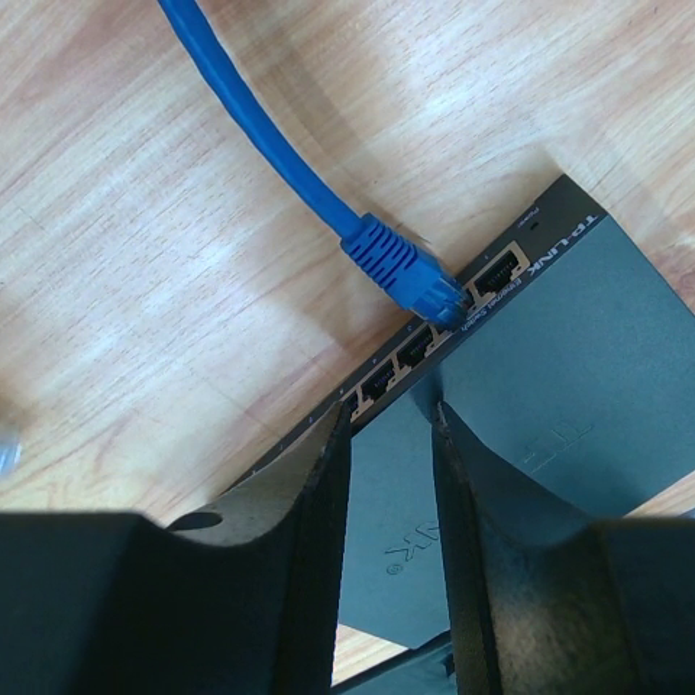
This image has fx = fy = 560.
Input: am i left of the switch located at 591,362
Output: Yes
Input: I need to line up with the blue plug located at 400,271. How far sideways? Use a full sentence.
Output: The left-right offset of the blue plug located at 400,271 with respect to the end effector is 0.2 cm right.
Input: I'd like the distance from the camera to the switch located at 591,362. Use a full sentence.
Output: The distance between the lens and the switch located at 591,362 is 14.5 cm.
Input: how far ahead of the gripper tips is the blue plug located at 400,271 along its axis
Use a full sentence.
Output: Only counting the approach direction, the blue plug located at 400,271 is forward of the fingertip plane by 1.8 cm.
